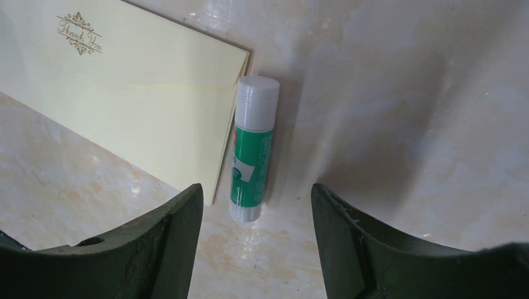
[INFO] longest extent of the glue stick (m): 0.083
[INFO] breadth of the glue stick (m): 0.019
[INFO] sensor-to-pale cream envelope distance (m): 0.169
